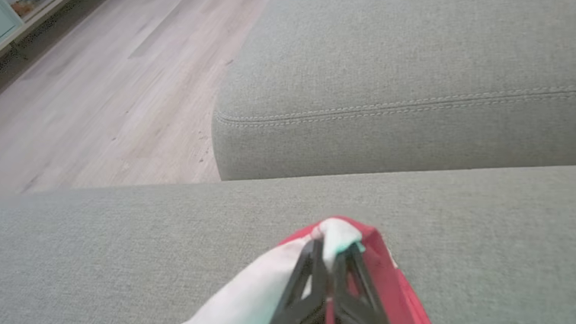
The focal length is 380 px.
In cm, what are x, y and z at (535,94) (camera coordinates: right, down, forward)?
(21.2, -5.9, 31.2)

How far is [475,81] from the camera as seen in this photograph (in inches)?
13.21

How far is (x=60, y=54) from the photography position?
2082 millimetres

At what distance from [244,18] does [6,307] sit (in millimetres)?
1466

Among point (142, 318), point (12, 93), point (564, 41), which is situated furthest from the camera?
point (12, 93)

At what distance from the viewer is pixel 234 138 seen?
44.7 cm

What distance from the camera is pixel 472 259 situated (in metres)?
0.180

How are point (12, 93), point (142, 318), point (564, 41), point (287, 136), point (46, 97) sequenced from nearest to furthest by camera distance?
point (142, 318)
point (564, 41)
point (287, 136)
point (46, 97)
point (12, 93)

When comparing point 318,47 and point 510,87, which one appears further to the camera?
point 318,47

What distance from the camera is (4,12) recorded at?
1.978 metres

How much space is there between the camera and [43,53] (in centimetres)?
218.0

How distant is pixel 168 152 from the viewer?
1089mm

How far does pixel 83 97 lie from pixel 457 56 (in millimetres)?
1544

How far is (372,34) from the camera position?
0.413m

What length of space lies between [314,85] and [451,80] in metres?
0.137

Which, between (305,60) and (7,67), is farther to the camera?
(7,67)

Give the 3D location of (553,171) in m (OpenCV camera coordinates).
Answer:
(0.165, 0.005, 0.219)

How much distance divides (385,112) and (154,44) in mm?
1561

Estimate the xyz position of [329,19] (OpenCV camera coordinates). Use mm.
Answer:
(50, -165, 465)

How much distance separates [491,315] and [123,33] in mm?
2110

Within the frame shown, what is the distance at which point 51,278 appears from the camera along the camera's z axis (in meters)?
0.278

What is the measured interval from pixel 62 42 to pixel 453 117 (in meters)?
2.376
